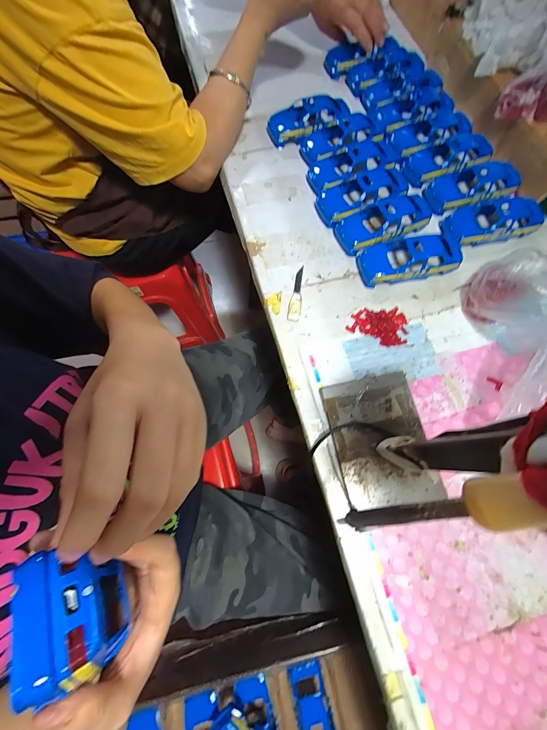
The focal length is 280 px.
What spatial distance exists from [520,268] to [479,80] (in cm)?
34.3

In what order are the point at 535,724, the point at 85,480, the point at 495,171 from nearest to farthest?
the point at 85,480
the point at 535,724
the point at 495,171

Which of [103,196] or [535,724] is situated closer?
[535,724]

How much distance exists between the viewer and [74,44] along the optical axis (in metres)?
0.270

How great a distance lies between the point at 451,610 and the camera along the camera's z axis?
264mm

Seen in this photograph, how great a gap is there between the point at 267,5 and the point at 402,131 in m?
0.242

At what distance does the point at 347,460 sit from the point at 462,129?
0.493 metres

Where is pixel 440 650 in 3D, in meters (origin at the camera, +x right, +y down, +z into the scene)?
(0.151, 0.259, 0.255)

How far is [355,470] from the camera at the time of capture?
293 mm

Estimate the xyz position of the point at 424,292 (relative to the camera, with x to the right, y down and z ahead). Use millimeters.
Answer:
(198, -95, 368)

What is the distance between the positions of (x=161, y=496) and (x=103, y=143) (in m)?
0.443

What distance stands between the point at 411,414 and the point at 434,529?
11.7 centimetres

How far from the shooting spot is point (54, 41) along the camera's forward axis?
0.267m

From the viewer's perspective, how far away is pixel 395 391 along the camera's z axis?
12.51 inches

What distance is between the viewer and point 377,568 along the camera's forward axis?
0.902ft

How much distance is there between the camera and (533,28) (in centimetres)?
36.7

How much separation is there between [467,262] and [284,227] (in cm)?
25.4

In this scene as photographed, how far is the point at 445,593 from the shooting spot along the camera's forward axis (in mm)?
269

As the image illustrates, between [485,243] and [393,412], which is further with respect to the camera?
[485,243]

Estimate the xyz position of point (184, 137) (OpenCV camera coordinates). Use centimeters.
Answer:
(-11.3, -28.7, 35.5)

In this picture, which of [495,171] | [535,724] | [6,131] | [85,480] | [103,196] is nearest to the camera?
[85,480]

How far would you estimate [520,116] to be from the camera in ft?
1.260

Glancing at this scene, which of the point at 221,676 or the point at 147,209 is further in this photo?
the point at 147,209
